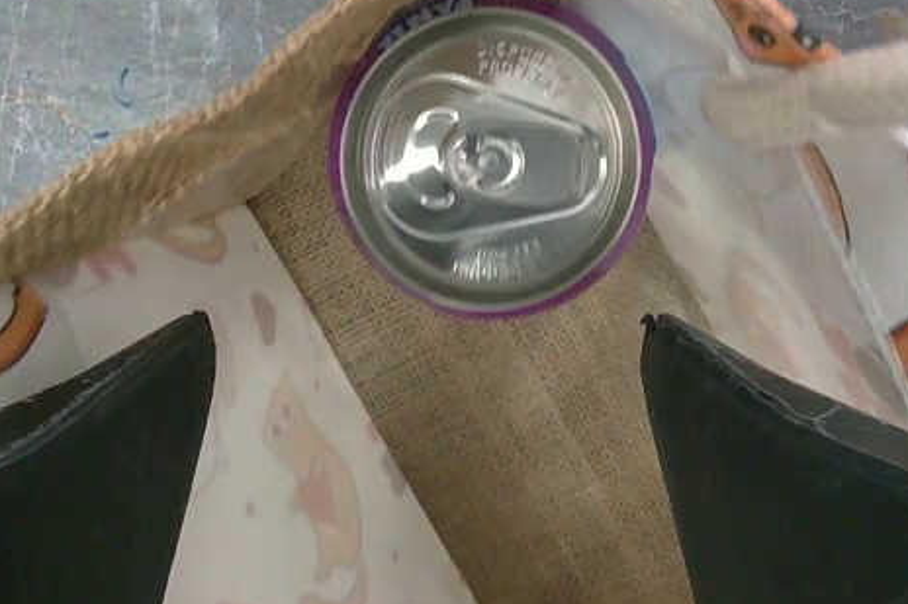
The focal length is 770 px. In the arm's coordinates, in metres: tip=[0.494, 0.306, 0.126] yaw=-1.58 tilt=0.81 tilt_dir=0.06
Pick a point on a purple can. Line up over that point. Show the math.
Purple can: at (494, 135)
Where the gripper would land: (450, 280)
Error right in the picture ≈ 0.014 m
Error up in the picture ≈ 0.039 m
Picture right, in the arm's axes = (cos(yaw), sin(yaw)) = (cos(-1.58), sin(-1.58)) = (-0.009, -1.000)
Picture up, in the arm's axes = (-sin(yaw), cos(yaw)) = (1.000, -0.009)
Move = error right × picture right + error up × picture up = 0.014 × (-0.009, -1.000) + 0.039 × (1.000, -0.009) = (0.039, -0.014) m
Target = tip + move = (0.494, 0.306) + (0.039, -0.014) = (0.533, 0.292) m
Distance to move = √(0.039² + (-0.014)²) = 0.041 m
Already lined up (within 0.02 m)? 0.041 ≥ 0.02, so no
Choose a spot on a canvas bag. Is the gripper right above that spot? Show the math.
Canvas bag: at (527, 462)
Where the gripper would land: (450, 280)
Error right in the picture ≈ 0.027 m
Error up in the picture ≈ -0.063 m
Picture right, in the arm's axes = (cos(yaw), sin(yaw)) = (cos(-1.58), sin(-1.58)) = (-0.009, -1.000)
Picture up, in the arm's axes = (-sin(yaw), cos(yaw)) = (1.000, -0.009)
Move = error right × picture right + error up × picture up = 0.027 × (-0.009, -1.000) + (-0.063) × (1.000, -0.009) = (-0.063, -0.026) m
Target = tip + move = (0.494, 0.306) + (-0.063, -0.026) = (0.431, 0.280) m
Distance to move = √((-0.063)² + (-0.026)²) = 0.068 m
Lined up (within 0.02 m)? 0.068 ≥ 0.02, so no
